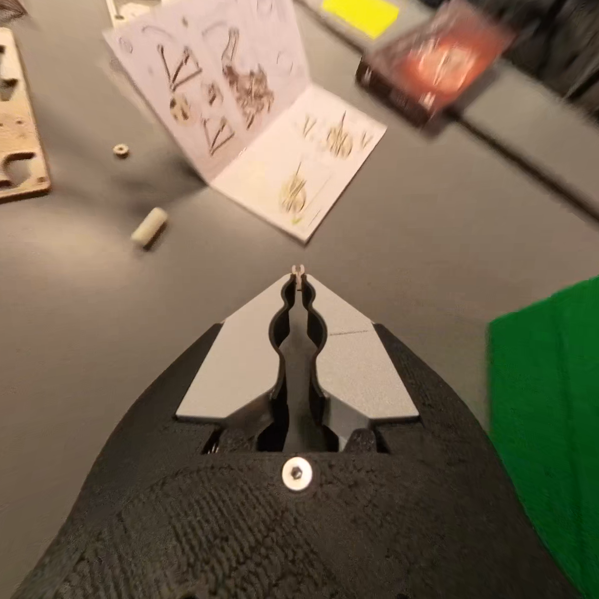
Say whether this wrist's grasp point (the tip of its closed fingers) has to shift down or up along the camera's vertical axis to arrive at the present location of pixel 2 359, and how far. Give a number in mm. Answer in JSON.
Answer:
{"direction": "down", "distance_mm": 46}

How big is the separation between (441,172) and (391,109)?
0.290 ft

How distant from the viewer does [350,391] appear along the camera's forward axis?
0.233 feet

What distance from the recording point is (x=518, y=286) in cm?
21.3

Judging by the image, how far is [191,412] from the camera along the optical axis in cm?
6.6

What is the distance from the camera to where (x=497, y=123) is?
28.8 centimetres

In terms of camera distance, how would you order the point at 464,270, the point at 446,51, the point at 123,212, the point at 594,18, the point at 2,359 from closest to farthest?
the point at 2,359
the point at 123,212
the point at 464,270
the point at 446,51
the point at 594,18

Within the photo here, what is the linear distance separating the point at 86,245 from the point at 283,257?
129 millimetres

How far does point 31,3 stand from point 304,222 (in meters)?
0.317

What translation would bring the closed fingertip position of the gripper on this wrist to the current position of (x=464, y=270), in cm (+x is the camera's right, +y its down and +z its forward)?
(13.8, -1.0, 5.6)

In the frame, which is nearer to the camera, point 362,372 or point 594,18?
point 362,372

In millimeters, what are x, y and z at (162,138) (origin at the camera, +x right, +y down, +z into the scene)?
(-110, -129, 201)

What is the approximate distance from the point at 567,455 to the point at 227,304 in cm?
19.3

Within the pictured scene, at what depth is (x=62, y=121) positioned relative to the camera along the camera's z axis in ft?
0.624

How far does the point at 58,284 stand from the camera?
0.502 ft

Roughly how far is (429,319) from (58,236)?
26.0 centimetres

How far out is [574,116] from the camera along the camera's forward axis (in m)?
0.322

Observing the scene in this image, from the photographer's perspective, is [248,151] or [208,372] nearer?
[208,372]

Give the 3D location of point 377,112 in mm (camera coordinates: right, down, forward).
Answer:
(80, -192, 258)

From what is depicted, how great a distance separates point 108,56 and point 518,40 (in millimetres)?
2978

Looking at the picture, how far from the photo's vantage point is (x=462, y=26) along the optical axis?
0.307 meters

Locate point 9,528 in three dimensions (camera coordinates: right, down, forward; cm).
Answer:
(-13.4, 10.6, 11.6)

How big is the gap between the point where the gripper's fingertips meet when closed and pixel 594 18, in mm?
3714

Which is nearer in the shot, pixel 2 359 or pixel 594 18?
pixel 2 359

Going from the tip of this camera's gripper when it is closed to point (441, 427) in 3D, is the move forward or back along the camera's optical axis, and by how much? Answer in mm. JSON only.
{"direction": "back", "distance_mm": 91}

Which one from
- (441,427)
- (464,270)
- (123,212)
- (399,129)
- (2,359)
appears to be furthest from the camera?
(399,129)

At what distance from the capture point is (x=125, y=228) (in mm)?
172
